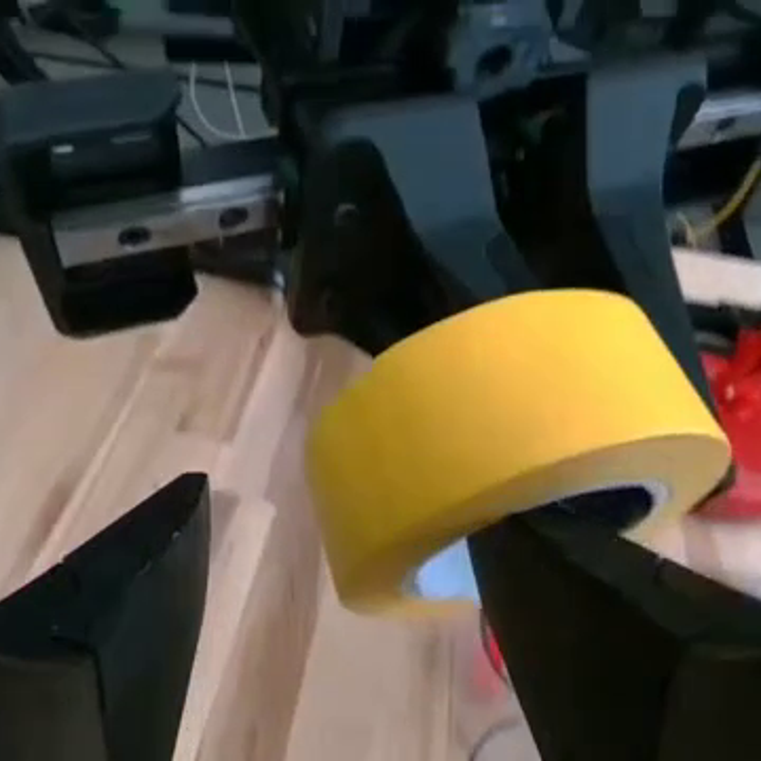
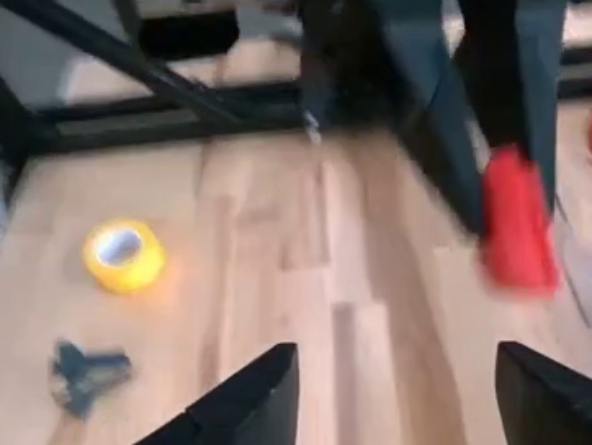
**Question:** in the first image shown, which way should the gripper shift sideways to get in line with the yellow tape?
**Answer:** right

